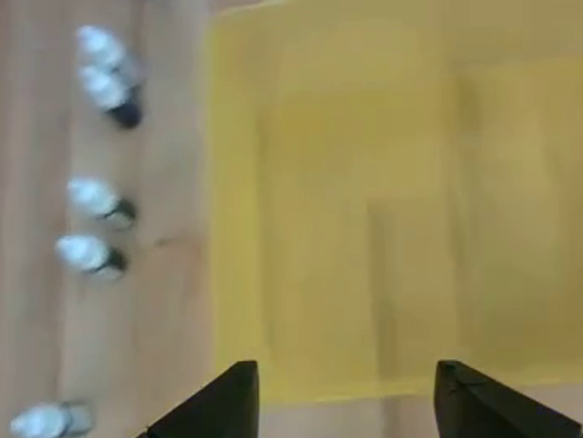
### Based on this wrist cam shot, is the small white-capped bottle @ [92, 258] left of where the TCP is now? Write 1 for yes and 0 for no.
1

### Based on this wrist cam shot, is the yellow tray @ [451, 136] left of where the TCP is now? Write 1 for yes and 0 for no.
0

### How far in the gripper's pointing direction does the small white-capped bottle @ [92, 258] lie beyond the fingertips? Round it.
Approx. 7 in.

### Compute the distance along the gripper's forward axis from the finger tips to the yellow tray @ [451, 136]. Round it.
8 in along the approach axis.

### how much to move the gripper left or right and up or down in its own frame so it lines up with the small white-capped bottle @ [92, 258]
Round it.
Go 5 in to the left and 1 in down.

